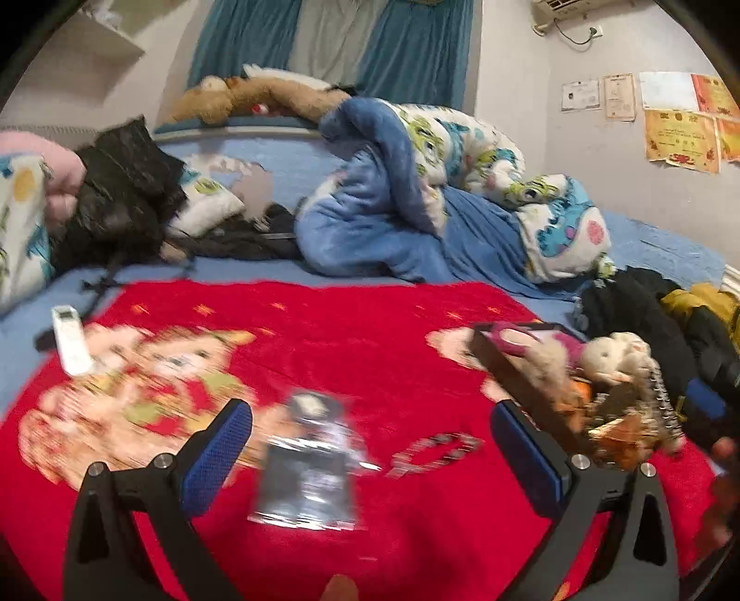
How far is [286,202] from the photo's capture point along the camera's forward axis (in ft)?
3.505

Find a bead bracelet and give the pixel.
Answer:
(437,451)

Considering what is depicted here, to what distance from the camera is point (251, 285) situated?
521 mm

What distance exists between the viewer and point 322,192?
0.783 metres

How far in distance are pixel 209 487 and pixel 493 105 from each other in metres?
1.568

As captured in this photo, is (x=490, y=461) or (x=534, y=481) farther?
(x=490, y=461)

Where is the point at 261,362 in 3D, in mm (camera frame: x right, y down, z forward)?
(-133, 55, 324)

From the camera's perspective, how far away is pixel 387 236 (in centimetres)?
75.8

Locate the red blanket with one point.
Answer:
(370, 333)

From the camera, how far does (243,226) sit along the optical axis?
0.866 meters

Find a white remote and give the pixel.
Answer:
(69, 340)

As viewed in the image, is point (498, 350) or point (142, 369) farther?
point (498, 350)

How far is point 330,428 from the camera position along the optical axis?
24.4 centimetres

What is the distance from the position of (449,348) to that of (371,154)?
0.561 meters

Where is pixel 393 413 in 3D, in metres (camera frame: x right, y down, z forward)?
(0.023, 0.099, 0.280)

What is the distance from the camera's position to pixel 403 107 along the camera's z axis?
66.9cm

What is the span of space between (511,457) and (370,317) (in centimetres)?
40.8

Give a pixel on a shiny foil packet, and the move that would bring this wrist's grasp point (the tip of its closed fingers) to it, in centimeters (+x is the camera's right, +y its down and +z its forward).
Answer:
(307, 481), offset (-4.7, 8.7, 5.1)

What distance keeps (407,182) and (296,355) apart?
545 mm

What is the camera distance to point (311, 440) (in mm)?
226

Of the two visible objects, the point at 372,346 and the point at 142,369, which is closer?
the point at 142,369
